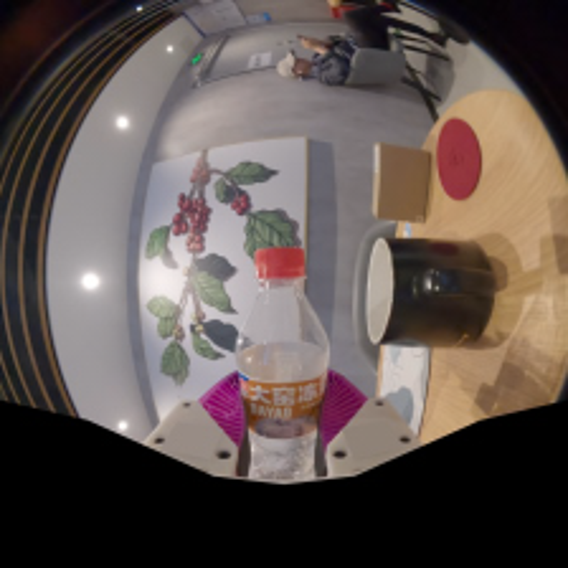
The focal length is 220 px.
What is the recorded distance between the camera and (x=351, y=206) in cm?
114.7

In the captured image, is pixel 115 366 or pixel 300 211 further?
pixel 115 366

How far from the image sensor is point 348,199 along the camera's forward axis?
1.15m

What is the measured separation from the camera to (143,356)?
4.710 feet

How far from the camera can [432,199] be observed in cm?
24.2

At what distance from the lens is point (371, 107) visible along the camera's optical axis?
1.09m

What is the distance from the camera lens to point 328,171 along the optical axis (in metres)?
1.16

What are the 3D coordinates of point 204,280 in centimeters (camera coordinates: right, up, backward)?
(-48.4, 1.5, -128.8)

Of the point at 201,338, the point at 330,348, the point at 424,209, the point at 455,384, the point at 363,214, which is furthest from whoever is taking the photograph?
the point at 201,338

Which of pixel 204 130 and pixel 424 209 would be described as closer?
pixel 424 209

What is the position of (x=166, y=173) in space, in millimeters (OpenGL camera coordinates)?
(-883, 817, -1341)

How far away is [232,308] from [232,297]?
5.9 centimetres

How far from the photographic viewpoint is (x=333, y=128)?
1145 millimetres

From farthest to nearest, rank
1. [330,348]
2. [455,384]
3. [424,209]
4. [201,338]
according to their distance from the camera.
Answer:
[201,338] > [330,348] > [424,209] > [455,384]

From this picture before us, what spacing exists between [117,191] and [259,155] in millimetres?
1191

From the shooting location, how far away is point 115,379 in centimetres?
127.5

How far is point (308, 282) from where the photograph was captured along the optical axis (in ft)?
3.96

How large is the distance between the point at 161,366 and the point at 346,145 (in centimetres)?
197.8

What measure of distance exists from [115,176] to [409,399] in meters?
2.08

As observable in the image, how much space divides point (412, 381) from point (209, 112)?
2010mm

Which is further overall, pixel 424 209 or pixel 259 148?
pixel 259 148

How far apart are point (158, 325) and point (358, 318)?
130.7cm

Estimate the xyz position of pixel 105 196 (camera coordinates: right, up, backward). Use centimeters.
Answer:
(-136.6, 65.8, -116.0)
